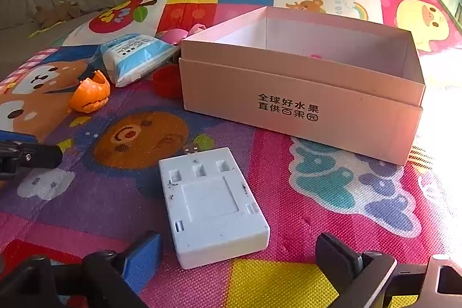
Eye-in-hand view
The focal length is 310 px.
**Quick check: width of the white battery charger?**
About 4.8 centimeters

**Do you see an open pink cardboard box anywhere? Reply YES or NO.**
YES

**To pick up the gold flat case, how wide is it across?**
I can't find the gold flat case in this picture.

